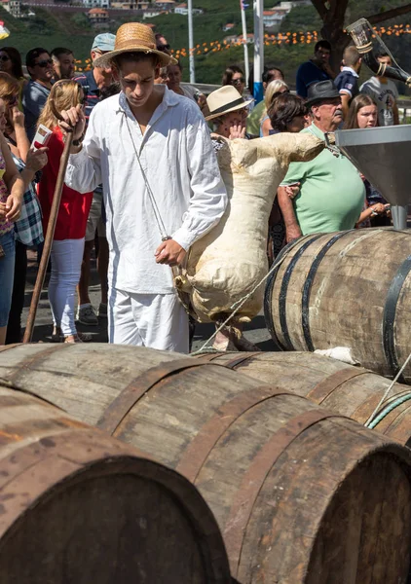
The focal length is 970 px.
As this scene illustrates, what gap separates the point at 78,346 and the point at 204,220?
1.26 m

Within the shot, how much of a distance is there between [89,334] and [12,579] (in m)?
5.15

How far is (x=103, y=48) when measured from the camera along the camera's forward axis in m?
7.84

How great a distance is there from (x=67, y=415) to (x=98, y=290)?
648 centimetres

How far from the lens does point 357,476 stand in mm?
2717

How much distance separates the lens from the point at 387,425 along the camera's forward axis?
370cm

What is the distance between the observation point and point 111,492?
2.13m

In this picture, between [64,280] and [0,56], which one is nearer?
[64,280]

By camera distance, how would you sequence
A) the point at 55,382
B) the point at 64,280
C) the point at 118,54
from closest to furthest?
the point at 55,382 < the point at 118,54 < the point at 64,280

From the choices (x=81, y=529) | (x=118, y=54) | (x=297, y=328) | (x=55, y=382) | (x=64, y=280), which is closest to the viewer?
(x=81, y=529)

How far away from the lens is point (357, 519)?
9.02 ft

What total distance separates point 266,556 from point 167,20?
5542cm

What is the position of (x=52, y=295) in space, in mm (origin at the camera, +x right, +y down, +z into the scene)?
(-1021, 23, 6469)

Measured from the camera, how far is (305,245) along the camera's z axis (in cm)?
540

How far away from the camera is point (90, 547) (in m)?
2.14

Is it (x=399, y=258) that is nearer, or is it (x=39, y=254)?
(x=399, y=258)

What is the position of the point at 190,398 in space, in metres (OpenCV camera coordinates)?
(-0.04, 0.30, 2.77)

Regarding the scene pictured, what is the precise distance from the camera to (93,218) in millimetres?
7461

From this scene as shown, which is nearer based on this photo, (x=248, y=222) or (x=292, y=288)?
(x=248, y=222)

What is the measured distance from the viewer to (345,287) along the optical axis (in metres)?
4.94

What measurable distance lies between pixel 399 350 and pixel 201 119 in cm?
146

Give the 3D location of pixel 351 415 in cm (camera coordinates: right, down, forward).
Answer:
(56, 47, 373)

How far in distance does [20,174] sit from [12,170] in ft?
0.52
